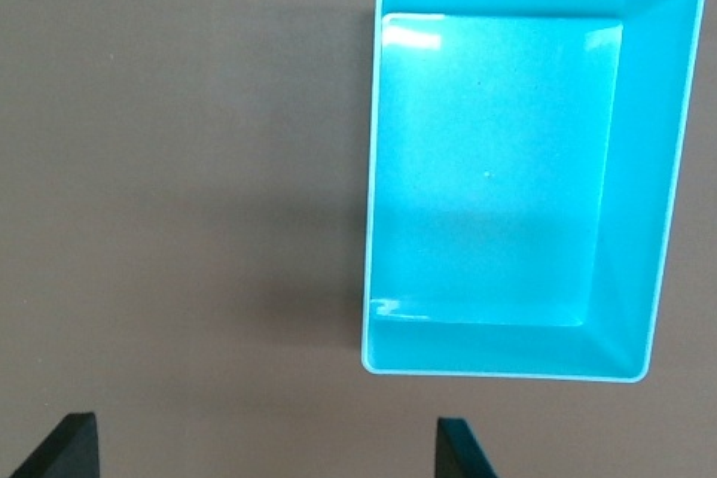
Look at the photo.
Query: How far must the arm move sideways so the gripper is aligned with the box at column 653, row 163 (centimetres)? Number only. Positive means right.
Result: 29.5
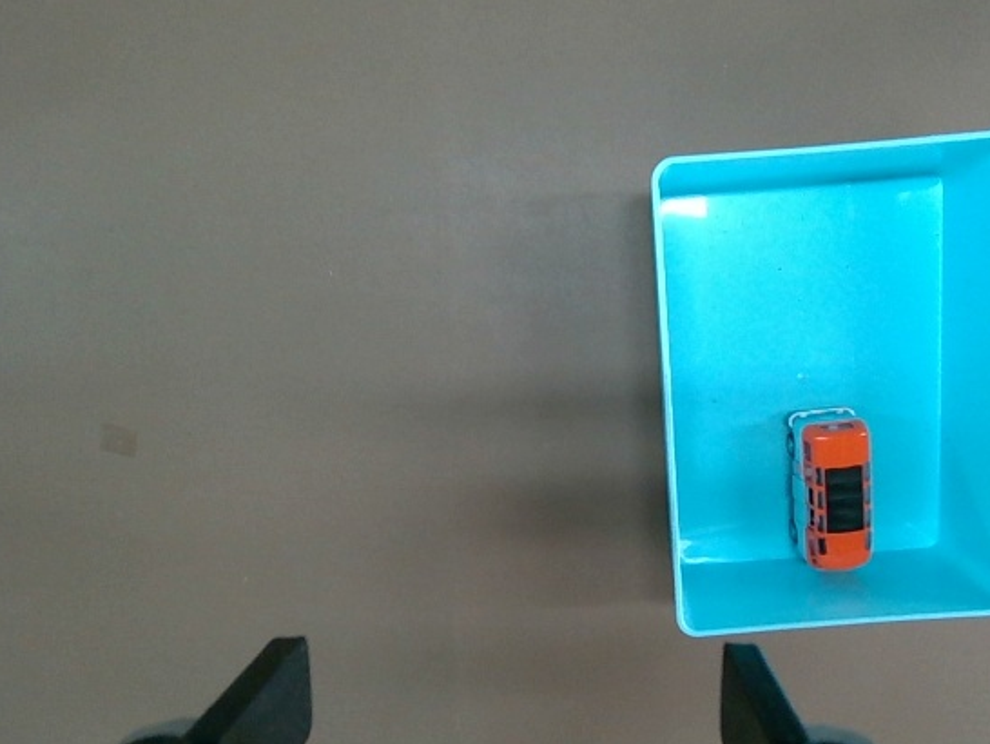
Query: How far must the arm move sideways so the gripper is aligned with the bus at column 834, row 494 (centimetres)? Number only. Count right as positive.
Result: 21.0
